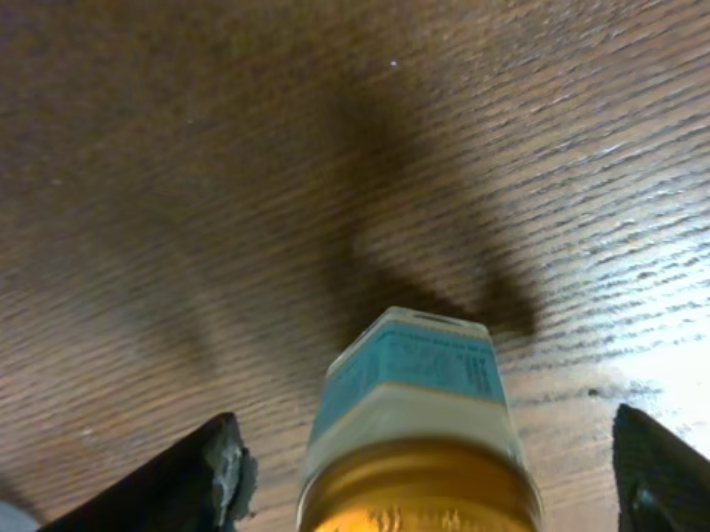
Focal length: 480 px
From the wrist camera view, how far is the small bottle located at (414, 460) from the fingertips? 2.3 cm
